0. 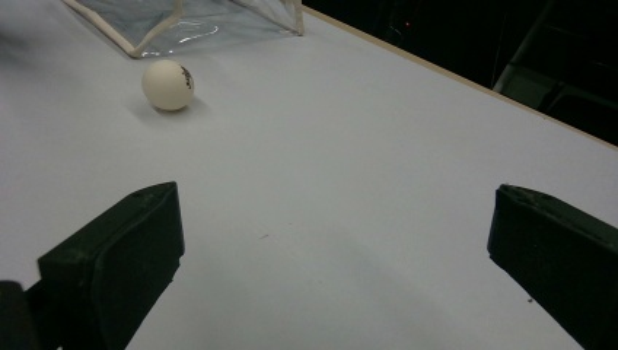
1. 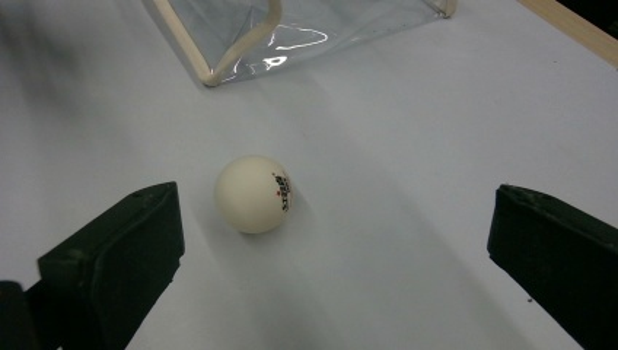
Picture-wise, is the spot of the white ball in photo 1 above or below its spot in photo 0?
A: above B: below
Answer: B
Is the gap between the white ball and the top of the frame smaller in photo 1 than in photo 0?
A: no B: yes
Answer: A
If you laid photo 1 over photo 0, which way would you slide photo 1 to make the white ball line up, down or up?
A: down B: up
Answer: B
